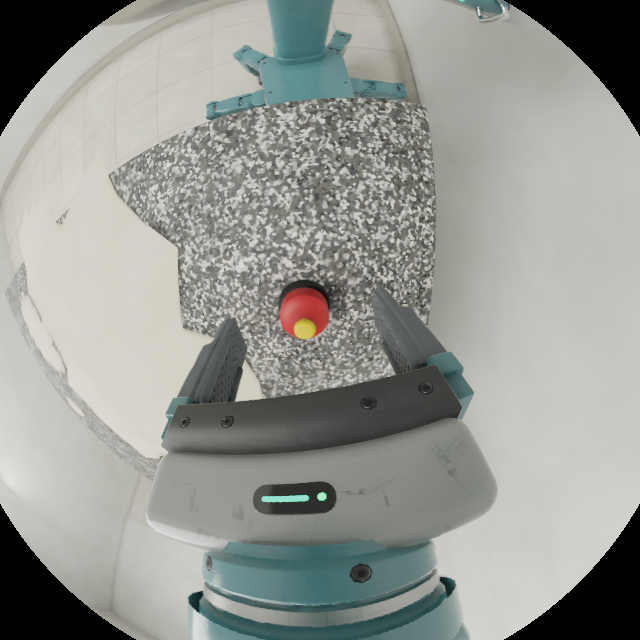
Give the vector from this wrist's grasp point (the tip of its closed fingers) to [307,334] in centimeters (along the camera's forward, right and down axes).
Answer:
(7.5, -0.3, 1.4)

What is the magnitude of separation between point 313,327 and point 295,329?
1.8 cm

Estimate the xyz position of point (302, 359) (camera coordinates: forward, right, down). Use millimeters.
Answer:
(328, -26, 59)

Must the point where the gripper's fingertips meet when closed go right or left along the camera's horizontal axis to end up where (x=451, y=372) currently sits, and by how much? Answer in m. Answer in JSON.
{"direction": "right", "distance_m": 0.059}

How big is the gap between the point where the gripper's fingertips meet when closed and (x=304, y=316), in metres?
0.090

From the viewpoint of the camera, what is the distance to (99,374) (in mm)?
324

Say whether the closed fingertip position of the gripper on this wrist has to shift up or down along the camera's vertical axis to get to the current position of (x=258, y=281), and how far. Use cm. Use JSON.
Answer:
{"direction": "up", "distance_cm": 4.8}

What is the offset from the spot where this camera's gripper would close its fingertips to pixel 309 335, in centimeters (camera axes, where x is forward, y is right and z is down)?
(7.6, -0.1, 1.5)

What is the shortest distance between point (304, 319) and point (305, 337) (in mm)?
19

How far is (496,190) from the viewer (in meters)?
0.410

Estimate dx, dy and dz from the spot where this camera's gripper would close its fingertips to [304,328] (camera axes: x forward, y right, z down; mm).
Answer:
(71, -6, 8)

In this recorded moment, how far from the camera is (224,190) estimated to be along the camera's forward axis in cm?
20.3

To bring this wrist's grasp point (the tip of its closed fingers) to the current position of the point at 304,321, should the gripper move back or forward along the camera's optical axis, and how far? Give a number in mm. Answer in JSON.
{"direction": "forward", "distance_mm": 69}

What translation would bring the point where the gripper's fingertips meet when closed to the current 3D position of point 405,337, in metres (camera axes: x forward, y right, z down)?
(-0.057, 0.049, 0.007)

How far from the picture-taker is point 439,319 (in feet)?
3.025

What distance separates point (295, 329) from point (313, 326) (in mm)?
19

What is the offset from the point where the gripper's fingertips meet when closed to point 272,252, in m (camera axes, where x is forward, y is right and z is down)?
(0.093, -0.045, -0.079)

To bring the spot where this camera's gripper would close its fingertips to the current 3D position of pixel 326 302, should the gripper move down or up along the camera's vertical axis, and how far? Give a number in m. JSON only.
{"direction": "up", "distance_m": 0.022}

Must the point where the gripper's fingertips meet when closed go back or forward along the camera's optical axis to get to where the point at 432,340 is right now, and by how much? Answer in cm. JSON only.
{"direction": "back", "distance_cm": 6.4}

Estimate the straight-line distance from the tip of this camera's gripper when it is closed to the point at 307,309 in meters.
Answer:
0.086
